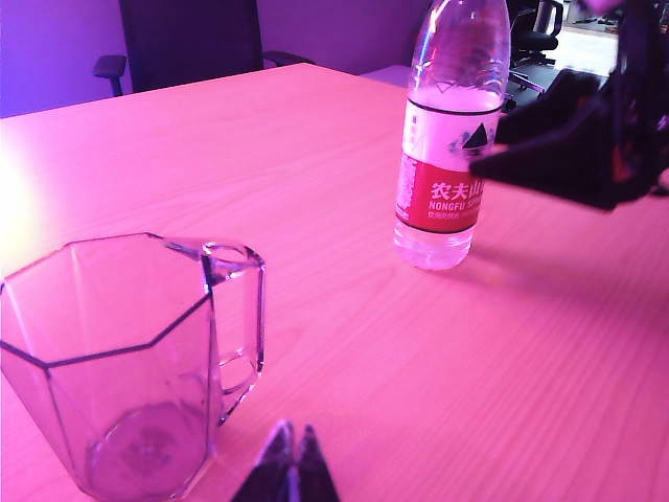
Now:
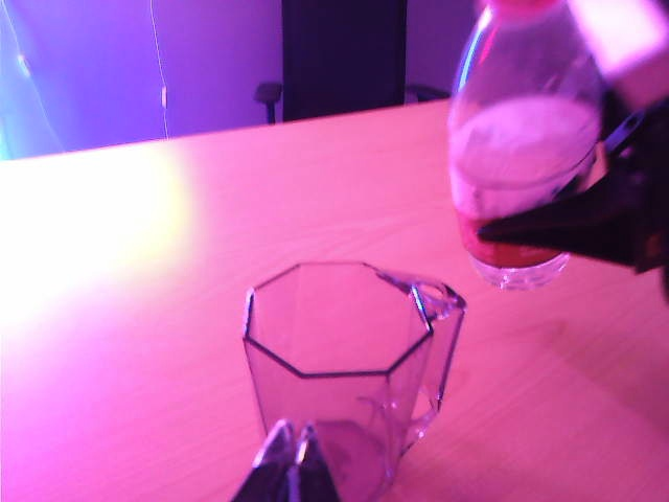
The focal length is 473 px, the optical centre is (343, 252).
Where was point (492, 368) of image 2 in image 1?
[326, 321]
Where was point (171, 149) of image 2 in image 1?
out of view
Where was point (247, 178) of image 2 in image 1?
[68, 159]
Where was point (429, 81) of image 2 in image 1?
[285, 47]
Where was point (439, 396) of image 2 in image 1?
[258, 357]
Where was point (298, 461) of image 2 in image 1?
on the gripper
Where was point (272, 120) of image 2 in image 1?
[118, 92]
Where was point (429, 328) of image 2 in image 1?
[208, 292]
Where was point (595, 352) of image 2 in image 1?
[421, 291]
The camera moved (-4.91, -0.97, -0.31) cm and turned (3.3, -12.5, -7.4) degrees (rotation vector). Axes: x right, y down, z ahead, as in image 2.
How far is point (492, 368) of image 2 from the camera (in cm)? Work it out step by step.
Match in image 1: (326, 321)
Lens distortion: small
With the camera's turn undone = (326, 321) rotated by (-3.3, 12.5, 7.4) degrees = (419, 354)
Parallax in x = 419 - 492 = -73 px
Pixels from centre = 419 - 343 = 76 px
Depth = (focal length · move right - pixels from centre · move ahead) / parallax = (473 · (-4.91) - 76 · (-0.31)) / (-73) = (-2322.43 - (-23.56)) / (-73) = -2298.87 / (-73) = 31.5 cm
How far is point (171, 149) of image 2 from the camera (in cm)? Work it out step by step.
Match in image 1: out of view, so can't triangulate
Depth ≈ 67.5 cm
